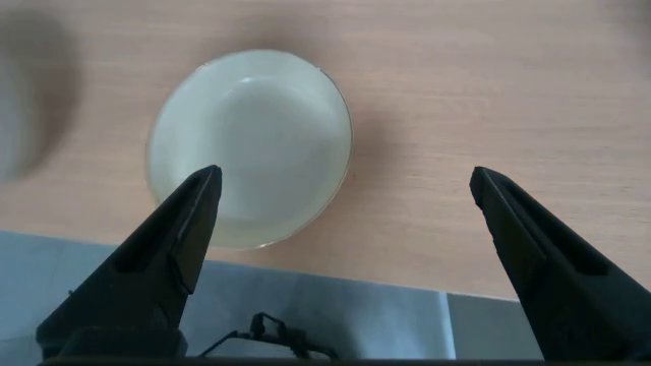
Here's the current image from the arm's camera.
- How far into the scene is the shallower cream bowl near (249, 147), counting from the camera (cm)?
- 22.4 cm.
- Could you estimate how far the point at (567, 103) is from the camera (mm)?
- 211 mm.
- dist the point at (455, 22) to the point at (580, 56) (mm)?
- 84 mm.
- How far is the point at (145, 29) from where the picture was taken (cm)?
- 26.8 cm.
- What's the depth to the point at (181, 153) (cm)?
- 22.6 cm.
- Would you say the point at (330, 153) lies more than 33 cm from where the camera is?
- Nope.
